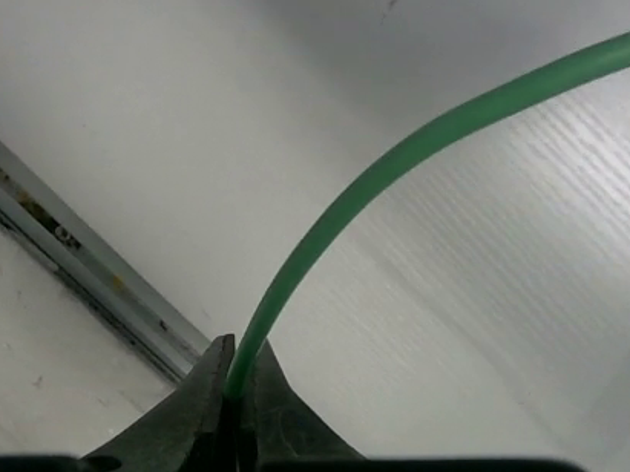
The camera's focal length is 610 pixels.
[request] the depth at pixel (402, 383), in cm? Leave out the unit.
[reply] 33.0
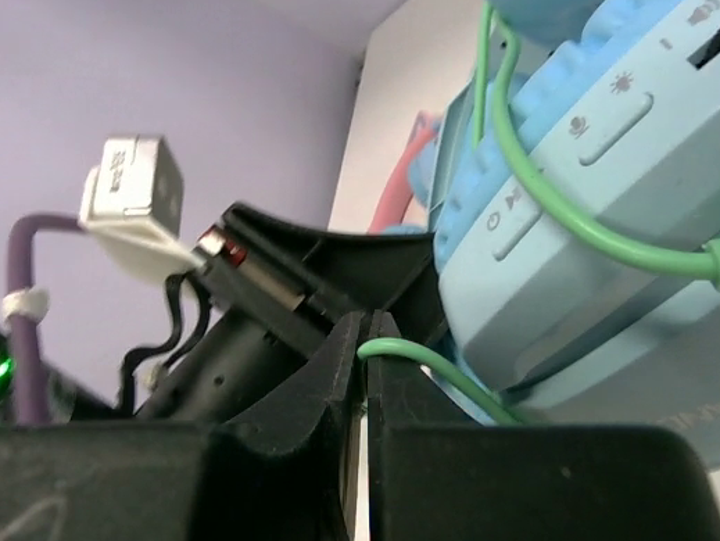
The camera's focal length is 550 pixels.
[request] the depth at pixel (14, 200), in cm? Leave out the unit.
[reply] 61.9
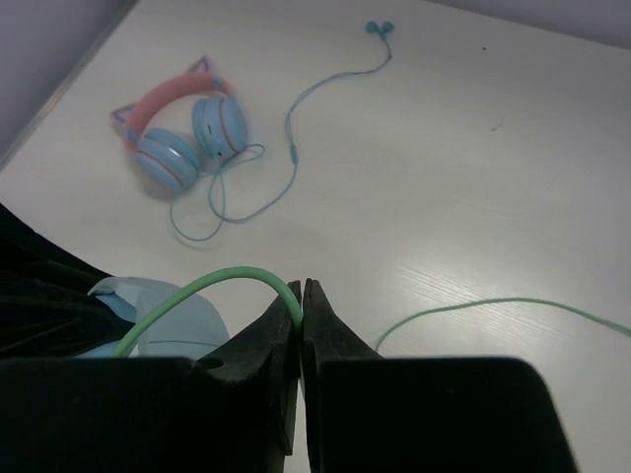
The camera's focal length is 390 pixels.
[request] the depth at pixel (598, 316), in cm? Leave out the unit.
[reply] 42.0
